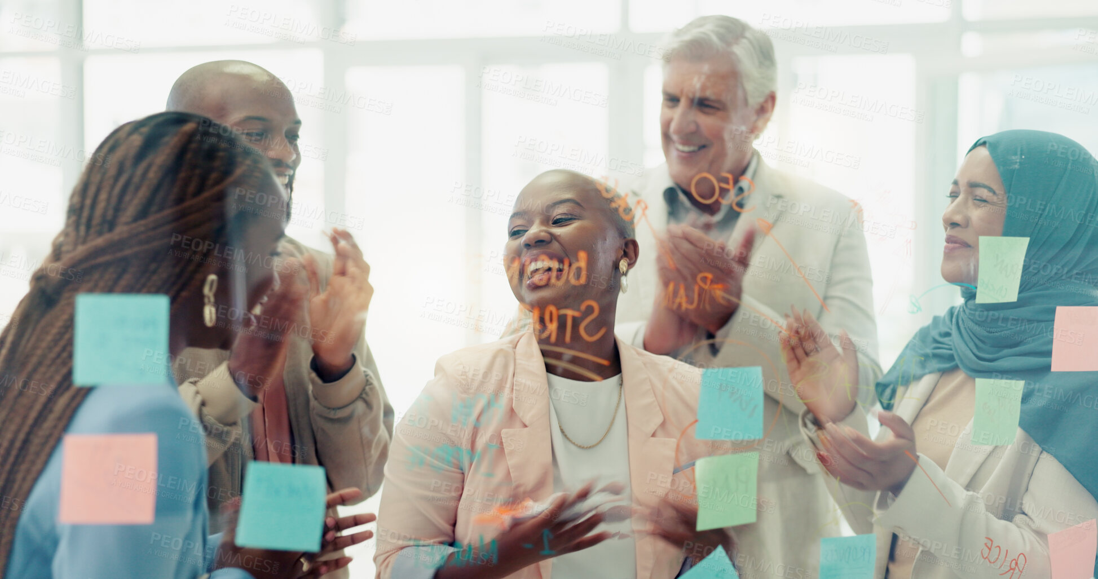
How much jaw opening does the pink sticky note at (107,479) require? roughly 7.6 centimeters
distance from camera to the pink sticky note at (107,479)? roughly 73.4 centimeters
